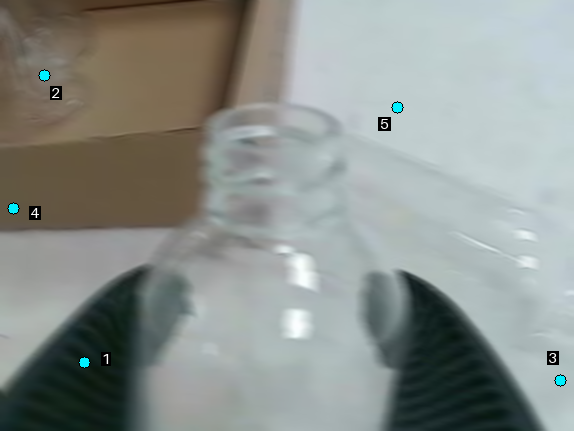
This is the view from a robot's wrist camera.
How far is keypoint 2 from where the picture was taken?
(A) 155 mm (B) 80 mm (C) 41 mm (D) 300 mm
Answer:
D
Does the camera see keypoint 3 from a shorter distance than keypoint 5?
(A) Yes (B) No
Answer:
A
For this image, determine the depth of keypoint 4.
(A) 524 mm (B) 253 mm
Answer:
B
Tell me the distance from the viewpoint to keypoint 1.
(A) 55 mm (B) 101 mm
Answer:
B
